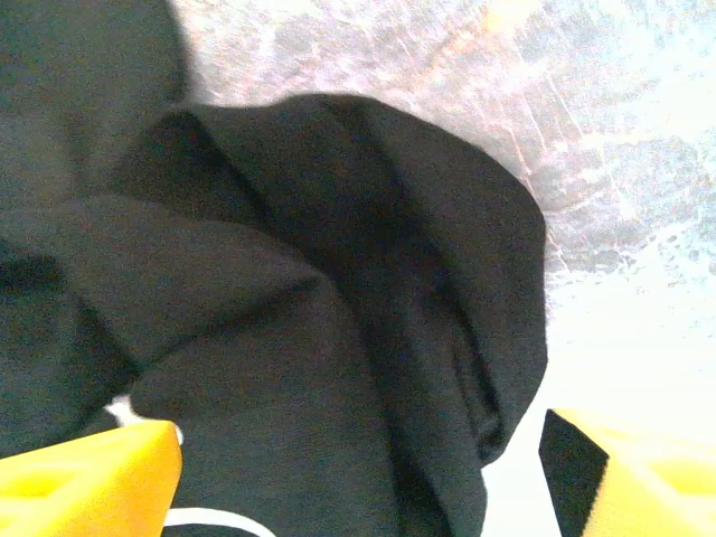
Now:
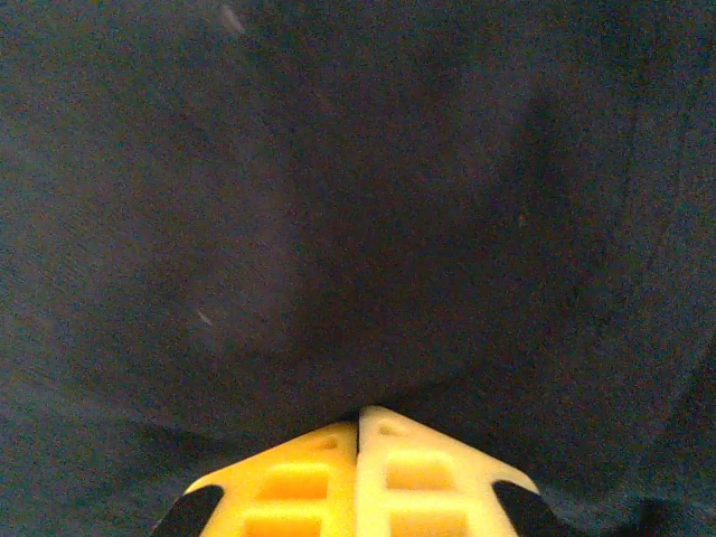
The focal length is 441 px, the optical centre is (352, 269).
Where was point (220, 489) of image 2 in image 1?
on the gripper
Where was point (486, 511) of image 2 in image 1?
on the gripper
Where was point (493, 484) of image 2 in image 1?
on the gripper
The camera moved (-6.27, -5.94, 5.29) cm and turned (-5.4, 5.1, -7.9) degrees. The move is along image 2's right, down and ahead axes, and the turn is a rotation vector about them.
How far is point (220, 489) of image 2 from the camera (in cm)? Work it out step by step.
Match in image 1: it moves with the camera, so can't triangulate
Depth by eye ≈ 6.3 cm
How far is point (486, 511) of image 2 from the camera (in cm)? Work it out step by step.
Match in image 1: it moves with the camera, so can't triangulate
Depth by eye ≈ 5.7 cm
